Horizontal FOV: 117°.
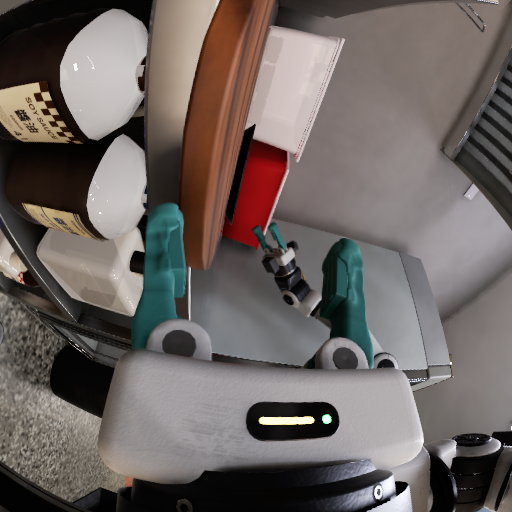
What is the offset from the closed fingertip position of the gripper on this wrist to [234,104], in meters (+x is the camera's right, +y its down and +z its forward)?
(-0.012, -0.072, -0.006)

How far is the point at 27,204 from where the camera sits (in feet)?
0.786

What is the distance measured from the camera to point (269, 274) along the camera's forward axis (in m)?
0.888

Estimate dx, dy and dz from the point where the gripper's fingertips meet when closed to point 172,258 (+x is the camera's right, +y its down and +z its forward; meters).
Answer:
(-0.031, 0.010, -0.036)

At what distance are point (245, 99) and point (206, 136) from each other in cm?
10.6

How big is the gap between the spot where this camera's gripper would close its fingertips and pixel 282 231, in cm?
92.9

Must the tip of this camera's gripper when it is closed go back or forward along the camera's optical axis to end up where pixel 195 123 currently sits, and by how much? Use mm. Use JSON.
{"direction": "back", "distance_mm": 25}

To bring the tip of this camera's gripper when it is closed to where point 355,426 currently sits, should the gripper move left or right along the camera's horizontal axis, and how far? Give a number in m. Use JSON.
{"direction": "right", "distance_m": 0.020}

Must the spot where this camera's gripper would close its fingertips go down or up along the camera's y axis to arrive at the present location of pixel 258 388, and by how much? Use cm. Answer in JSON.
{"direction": "down", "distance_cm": 3.5}

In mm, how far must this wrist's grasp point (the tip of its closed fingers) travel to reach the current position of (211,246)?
102

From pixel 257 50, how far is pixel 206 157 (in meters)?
0.116

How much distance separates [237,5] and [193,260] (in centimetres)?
16.8

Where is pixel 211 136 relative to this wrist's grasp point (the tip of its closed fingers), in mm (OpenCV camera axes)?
(-21, -44, -22)

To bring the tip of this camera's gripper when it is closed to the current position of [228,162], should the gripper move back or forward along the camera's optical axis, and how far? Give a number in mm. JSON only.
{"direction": "forward", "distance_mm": 61}

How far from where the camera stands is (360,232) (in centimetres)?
118.1

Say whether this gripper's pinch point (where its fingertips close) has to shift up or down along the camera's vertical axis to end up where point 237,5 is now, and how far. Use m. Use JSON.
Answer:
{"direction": "up", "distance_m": 0.101}

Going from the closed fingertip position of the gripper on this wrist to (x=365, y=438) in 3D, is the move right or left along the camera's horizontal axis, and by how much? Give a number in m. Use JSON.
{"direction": "right", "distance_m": 0.022}

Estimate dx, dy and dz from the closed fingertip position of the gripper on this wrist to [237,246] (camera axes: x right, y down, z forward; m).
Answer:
(-0.070, -0.026, 0.812)

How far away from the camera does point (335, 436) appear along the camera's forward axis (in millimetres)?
39

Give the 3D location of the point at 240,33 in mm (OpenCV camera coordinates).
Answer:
(-7, -94, 76)
